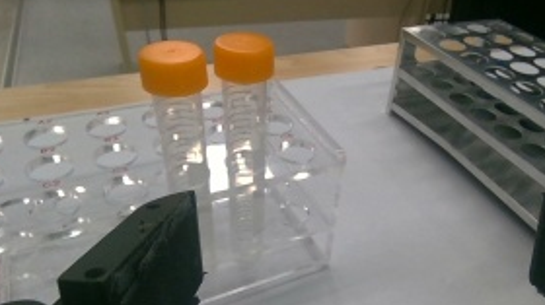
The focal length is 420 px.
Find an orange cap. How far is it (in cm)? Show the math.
Pixel: (172, 59)
Edge pixels: (141, 68), (205, 68)
Span in pixels = 205 − 141 = 64 px
Real span ≈ 1.9 cm
Depth = focal length × real span ÷ span in pixels = 420 × 1.9 ÷ 64 = 12.5 cm
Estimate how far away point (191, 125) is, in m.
0.15
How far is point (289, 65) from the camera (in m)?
0.47
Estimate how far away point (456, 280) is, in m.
0.23
